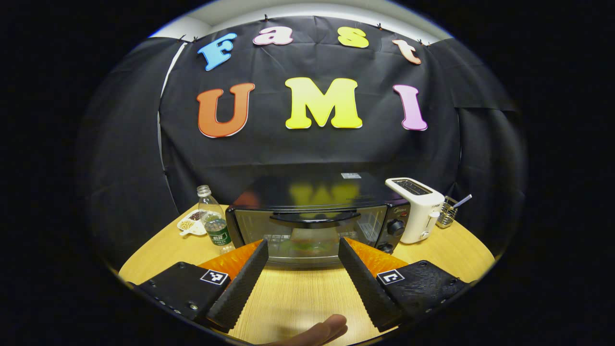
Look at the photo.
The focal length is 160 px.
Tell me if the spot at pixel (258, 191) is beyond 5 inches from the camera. Yes
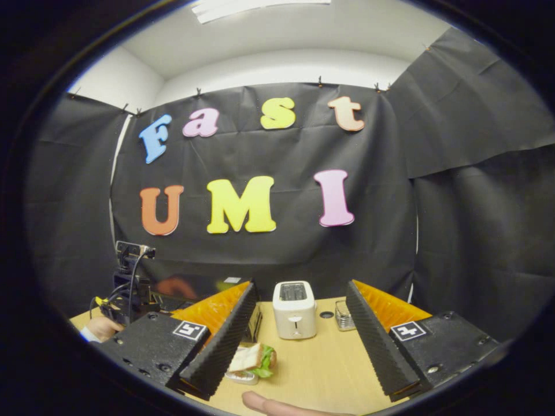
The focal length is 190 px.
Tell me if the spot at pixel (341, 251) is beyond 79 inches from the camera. No
